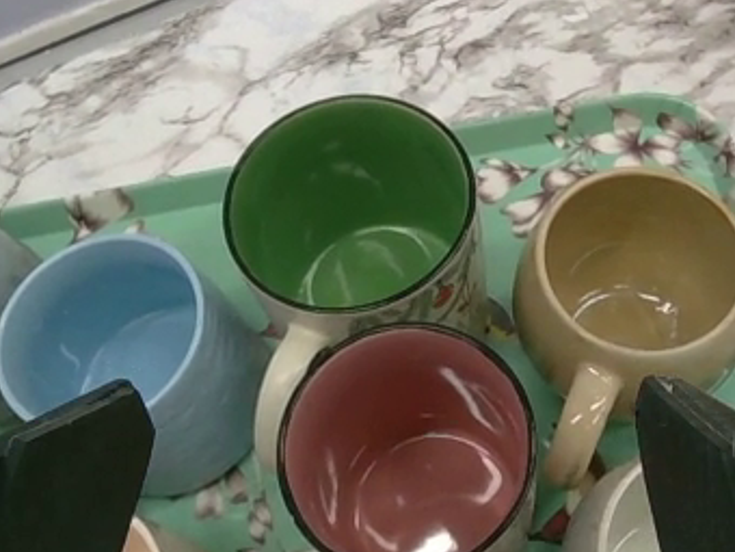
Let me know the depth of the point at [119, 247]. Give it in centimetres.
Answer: 37.9 centimetres
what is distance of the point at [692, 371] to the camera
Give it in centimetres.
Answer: 31.3 centimetres
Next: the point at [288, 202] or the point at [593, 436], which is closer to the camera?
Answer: the point at [593, 436]
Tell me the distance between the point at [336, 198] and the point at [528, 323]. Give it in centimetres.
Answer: 11.6 centimetres
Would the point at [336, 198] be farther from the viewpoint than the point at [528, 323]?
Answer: yes
